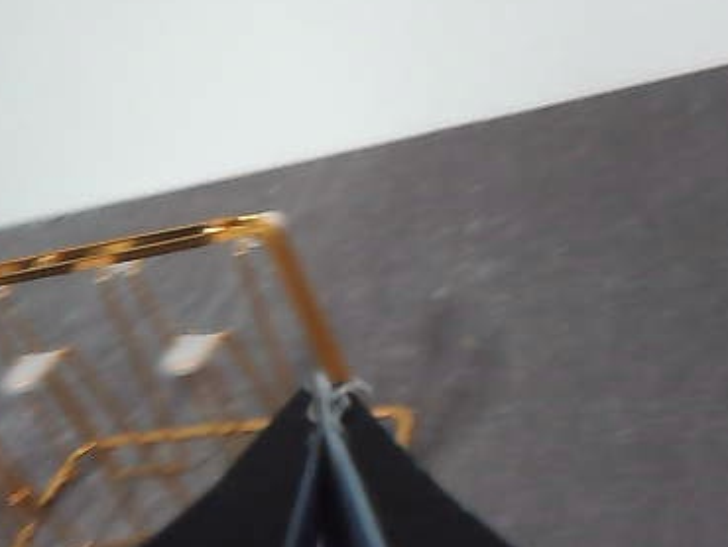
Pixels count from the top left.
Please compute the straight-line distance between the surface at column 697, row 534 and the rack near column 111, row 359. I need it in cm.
Around 42.8 centimeters, point to point.
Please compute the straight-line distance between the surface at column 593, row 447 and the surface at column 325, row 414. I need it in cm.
Around 35.1 centimeters, point to point.
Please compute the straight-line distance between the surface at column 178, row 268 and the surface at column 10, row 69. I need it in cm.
Around 28.6 centimeters, point to point.
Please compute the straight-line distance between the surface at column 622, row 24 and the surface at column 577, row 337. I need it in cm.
Around 34.6 centimeters, point to point.
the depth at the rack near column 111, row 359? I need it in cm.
65.7 centimeters from the camera.
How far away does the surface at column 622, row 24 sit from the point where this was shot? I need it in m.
Roughly 0.741 meters from the viewpoint.
